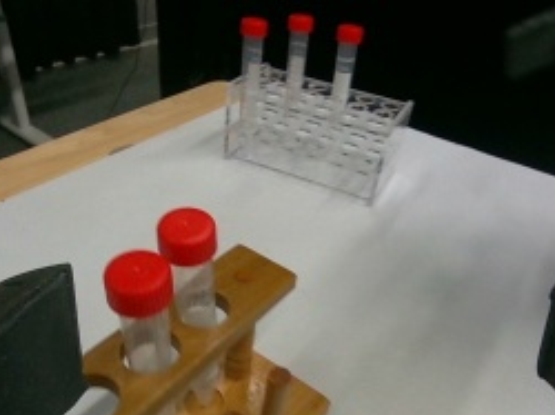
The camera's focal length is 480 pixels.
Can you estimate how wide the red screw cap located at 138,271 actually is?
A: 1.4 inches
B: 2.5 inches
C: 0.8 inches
C
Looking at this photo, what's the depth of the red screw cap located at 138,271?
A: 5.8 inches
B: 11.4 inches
A
